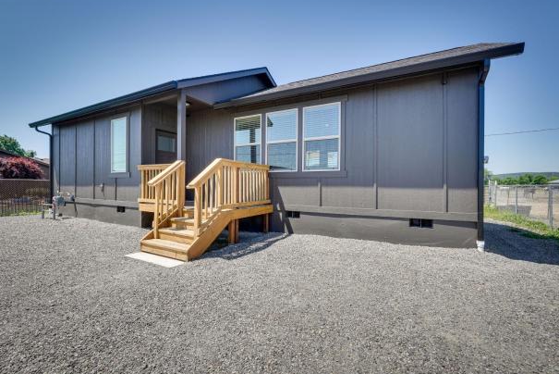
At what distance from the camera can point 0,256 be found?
411 cm

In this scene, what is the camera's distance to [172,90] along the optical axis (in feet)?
19.3

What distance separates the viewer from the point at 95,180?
313 inches

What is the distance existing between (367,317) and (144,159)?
22.4 ft

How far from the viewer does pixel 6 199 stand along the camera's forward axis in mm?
10609

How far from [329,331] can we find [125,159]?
293 inches

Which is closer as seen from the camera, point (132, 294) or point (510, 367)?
point (510, 367)

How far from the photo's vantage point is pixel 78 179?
8.50 metres

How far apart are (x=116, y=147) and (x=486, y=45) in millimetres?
9536

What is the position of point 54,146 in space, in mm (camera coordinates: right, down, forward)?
(-8653, -1549, 9283)

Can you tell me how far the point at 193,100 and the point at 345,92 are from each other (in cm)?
407

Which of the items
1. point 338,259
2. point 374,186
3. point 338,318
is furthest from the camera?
point 374,186

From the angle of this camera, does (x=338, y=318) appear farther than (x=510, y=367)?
Yes

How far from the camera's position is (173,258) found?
13.5ft

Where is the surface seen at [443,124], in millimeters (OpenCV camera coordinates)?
(3105, -1183, 4517)

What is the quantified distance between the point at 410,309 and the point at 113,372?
2480 millimetres

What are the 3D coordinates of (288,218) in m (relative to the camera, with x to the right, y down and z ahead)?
(0.24, 0.79, 5.97)

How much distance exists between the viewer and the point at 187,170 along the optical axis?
770cm

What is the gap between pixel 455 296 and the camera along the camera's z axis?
264 cm

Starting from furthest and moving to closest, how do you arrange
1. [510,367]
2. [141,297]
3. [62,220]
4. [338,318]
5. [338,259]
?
[62,220] > [338,259] > [141,297] > [338,318] > [510,367]

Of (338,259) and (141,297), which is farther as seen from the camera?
(338,259)

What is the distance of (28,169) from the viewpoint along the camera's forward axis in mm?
15537

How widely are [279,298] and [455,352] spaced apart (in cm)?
153
